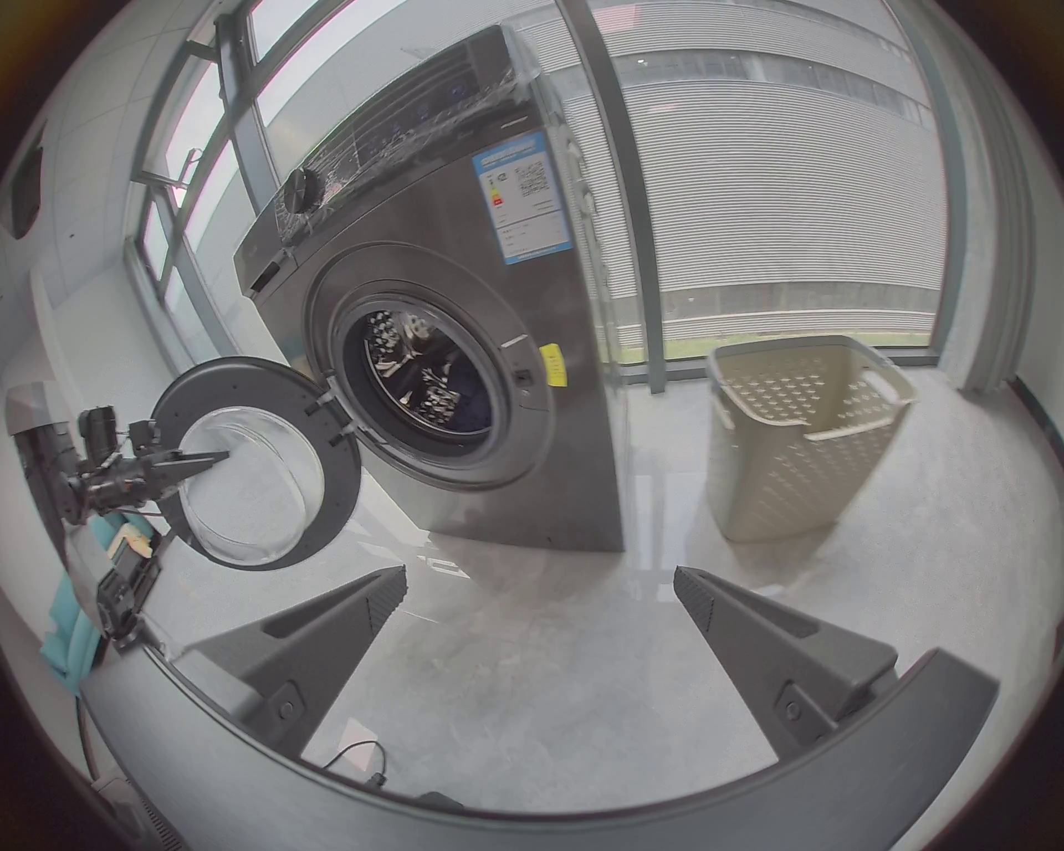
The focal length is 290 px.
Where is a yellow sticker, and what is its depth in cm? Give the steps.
Pixel: (552, 353)
Edge pixels: (549, 344), (559, 387)
Size in the image = √((559 − 549)² + (387 − 344)²) = 44 px
True size ≈ 5.3 cm
Distance from the camera = focal length × true size ÷ size in the image = 290 × 5.3 ÷ 44 = 34.9 cm
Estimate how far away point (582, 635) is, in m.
0.483
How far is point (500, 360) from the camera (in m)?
0.354
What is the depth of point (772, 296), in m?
0.793
